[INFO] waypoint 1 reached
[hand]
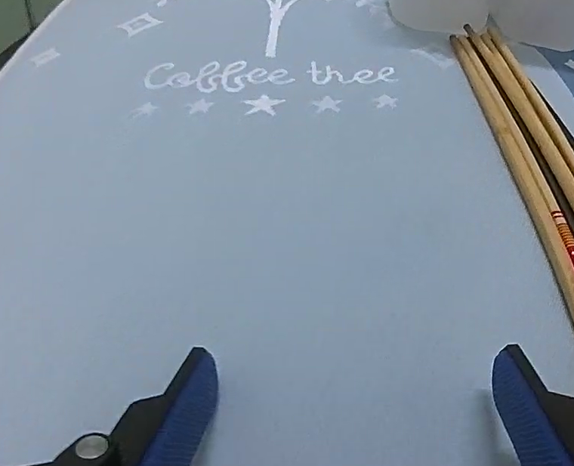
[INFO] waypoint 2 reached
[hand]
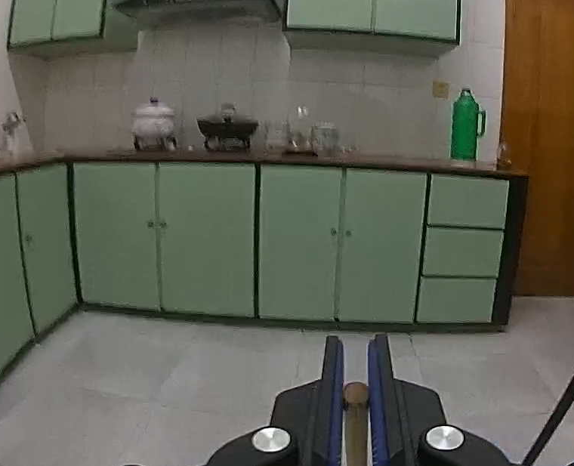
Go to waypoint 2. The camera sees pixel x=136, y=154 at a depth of 80.4 inches.
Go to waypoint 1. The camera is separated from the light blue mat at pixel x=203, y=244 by 6.2 inches.
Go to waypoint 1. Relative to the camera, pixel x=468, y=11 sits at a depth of 10.0 inches.
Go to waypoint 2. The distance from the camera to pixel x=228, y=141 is 87.0 inches.
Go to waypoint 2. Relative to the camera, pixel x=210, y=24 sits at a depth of 93.1 inches.
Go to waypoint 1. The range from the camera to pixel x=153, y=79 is 8.9 inches.
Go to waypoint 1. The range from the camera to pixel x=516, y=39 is 10.5 inches.
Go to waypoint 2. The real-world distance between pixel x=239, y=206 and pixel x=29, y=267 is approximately 38.1 inches.
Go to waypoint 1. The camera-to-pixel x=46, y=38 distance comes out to 10.6 inches.
